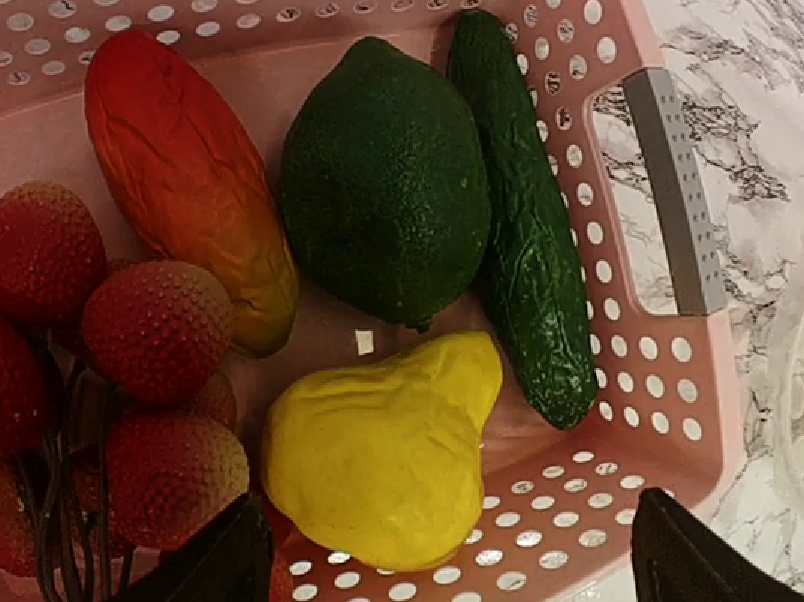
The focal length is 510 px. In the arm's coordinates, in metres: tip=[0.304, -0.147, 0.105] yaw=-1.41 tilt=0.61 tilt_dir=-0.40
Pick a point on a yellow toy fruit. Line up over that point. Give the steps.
Yellow toy fruit: at (372, 448)
Going straight down, the gripper lands at: (406, 472)
Gap right in the picture ≈ -0.008 m
Gap up in the picture ≈ 0.006 m
Picture right, in the arm's axes = (cos(yaw), sin(yaw)) = (cos(-1.41), sin(-1.41)) = (0.160, -0.987)
Picture up, in the arm's axes = (-sin(yaw), cos(yaw)) = (0.987, 0.160)
Move = gap right × picture right + gap up × picture up = -0.008 × (0.160, -0.987) + 0.006 × (0.987, 0.160) = (0.005, 0.009) m
Goal = tip + move = (0.304, -0.147) + (0.005, 0.009) = (0.309, -0.138) m
Distance to move = √(0.005² + 0.009²) = 0.010 m
Lined up before moving (within 0.02 m)? 0.010 < 0.02, so yes
